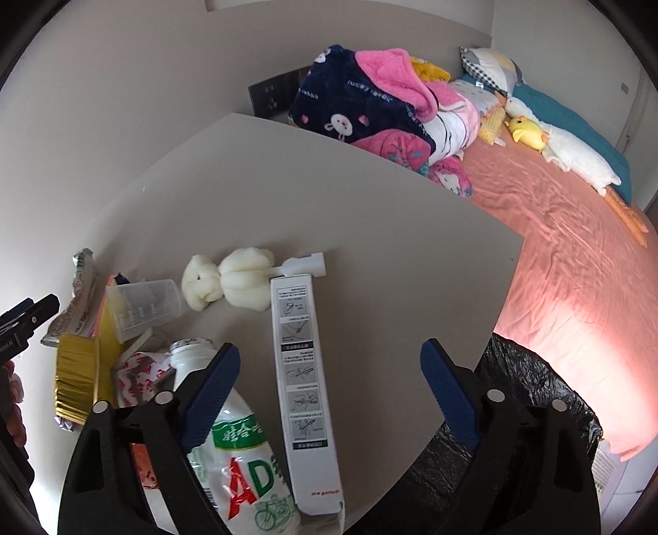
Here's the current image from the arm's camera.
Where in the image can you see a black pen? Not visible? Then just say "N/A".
N/A
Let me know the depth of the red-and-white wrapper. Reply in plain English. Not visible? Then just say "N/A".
The estimated depth of the red-and-white wrapper from the camera is 140 mm.
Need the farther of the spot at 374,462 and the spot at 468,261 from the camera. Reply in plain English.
Seen from the camera, of the spot at 374,462 and the spot at 468,261 the further one is the spot at 468,261.
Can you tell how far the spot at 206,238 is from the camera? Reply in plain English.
Seen from the camera, the spot at 206,238 lies at a depth of 217 mm.
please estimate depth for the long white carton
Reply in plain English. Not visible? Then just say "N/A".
The camera is separated from the long white carton by 131 mm.
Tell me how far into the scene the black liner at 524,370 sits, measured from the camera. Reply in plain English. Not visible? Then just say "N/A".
By my estimate, the black liner at 524,370 is 229 mm from the camera.
